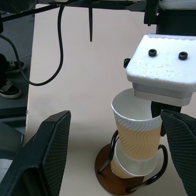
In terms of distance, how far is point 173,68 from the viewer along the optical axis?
106 millimetres

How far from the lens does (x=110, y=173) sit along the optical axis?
1.106 ft

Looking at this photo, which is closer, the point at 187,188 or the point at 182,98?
the point at 187,188

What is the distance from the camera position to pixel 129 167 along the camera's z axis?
0.261m

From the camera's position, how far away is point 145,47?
0.408ft

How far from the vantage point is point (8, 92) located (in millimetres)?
1207

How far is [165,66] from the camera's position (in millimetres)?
108

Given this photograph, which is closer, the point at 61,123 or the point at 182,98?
the point at 61,123

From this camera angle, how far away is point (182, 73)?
0.333 ft

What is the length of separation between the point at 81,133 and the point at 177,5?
314mm

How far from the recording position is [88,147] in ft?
1.211

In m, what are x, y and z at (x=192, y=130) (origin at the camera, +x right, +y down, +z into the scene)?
(0.042, 0.014, 0.072)

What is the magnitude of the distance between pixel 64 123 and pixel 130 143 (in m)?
0.153

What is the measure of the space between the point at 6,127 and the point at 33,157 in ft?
1.632

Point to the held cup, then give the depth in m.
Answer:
(138, 138), 0.205 m

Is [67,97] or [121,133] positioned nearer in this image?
[121,133]

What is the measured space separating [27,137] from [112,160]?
19.3 cm

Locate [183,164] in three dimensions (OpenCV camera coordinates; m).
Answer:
(0.040, 0.032, 0.077)
